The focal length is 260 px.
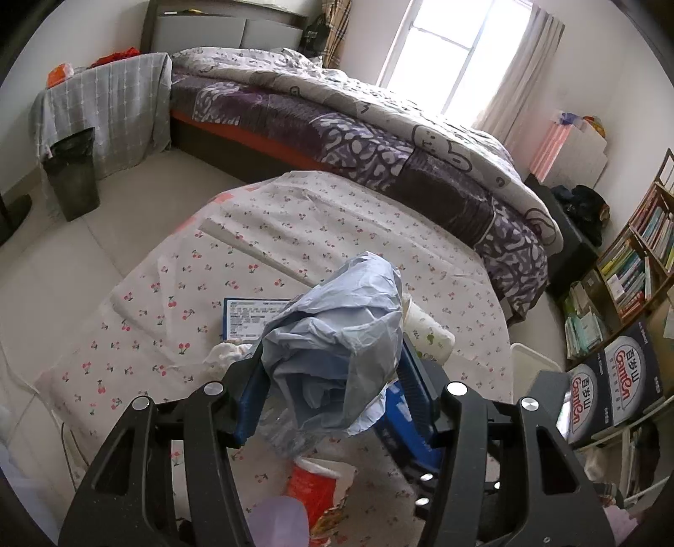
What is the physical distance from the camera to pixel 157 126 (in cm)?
83.8

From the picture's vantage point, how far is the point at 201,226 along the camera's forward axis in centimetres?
37.8

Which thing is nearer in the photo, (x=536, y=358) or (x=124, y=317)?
(x=124, y=317)

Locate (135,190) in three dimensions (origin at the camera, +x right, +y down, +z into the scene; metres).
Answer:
(-0.790, -0.334, 0.754)

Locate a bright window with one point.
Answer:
(459,46)

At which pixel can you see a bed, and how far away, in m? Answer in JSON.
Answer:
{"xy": [379, 139], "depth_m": 0.653}

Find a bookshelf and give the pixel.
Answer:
[636,261]

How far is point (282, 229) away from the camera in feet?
1.37

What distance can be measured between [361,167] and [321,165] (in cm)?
11.9

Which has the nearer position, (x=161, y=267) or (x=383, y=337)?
(x=383, y=337)

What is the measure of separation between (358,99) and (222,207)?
2.030 feet

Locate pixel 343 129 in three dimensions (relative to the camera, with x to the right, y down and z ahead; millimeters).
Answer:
(18, -408, 644)

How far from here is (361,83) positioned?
1461mm

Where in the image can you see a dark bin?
(72, 177)

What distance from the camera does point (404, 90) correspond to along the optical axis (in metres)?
2.10

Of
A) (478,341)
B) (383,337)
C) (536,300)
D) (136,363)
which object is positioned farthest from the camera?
(536,300)

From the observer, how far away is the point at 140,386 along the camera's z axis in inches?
8.17

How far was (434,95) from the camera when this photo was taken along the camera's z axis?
2.00 m

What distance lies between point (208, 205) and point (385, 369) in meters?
0.44

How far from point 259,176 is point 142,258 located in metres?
0.49

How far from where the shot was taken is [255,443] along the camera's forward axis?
0.715 feet
